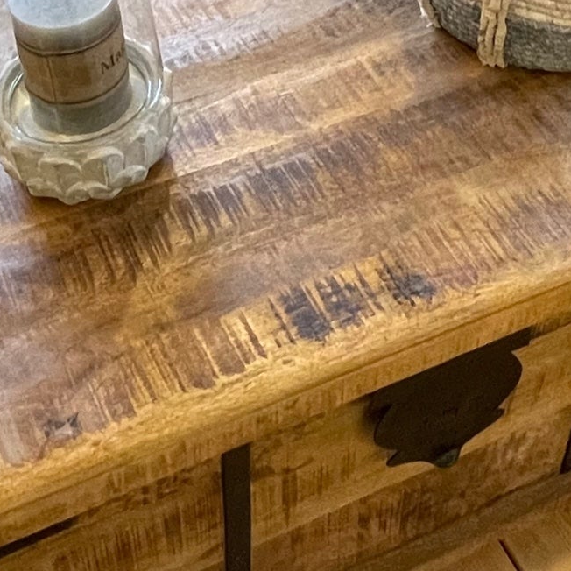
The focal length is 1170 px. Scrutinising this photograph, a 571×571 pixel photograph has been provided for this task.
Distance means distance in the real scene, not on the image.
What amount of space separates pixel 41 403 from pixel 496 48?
436 millimetres

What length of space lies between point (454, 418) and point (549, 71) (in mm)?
275

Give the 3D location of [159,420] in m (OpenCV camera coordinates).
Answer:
(-0.07, 0.08, 0.70)

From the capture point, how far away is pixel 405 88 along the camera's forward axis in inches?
35.2

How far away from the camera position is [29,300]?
755mm

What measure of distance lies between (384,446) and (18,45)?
1.30ft

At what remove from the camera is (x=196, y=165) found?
2.75 ft

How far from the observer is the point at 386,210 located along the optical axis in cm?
81

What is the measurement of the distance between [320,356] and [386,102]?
24 centimetres

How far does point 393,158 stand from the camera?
0.84 m

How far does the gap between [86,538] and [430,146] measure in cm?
37

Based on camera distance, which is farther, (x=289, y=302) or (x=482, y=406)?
(x=482, y=406)

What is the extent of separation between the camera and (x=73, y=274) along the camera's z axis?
0.77m

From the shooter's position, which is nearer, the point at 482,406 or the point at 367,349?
the point at 367,349

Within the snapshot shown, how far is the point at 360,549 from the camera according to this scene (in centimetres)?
102

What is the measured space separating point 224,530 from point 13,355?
9.5 inches

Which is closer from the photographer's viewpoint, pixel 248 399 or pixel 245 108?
pixel 248 399

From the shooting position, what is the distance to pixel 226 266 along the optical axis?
78 cm

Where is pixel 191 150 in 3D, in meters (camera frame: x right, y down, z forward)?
(-0.07, -0.10, 0.85)

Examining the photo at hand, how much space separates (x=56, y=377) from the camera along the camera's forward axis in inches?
28.3

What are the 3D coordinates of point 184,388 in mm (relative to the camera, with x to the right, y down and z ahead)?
(-61, 62, 713)
